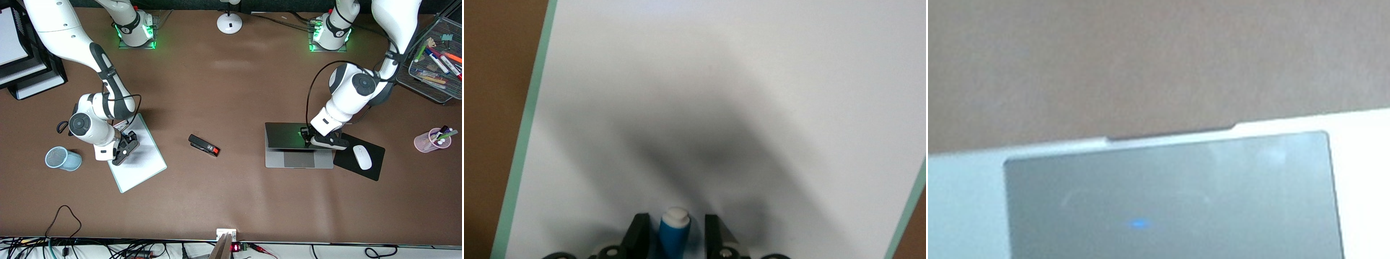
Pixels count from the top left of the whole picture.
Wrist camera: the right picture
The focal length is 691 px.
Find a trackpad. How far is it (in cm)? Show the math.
Position in the image: (1170, 226)
Edges: (1011, 236), (1336, 204)
Size in pixels = sqrt((1336 - 1011)**2 + (236 - 204)**2) = 327 px
Physical size ~ 13.4 cm
Distance = focal length * physical size / size in pixels = 691 * 13.4 / 327 = 28.3 cm
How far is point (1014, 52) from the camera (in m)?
0.288
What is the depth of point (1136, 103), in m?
0.293
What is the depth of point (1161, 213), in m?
0.283
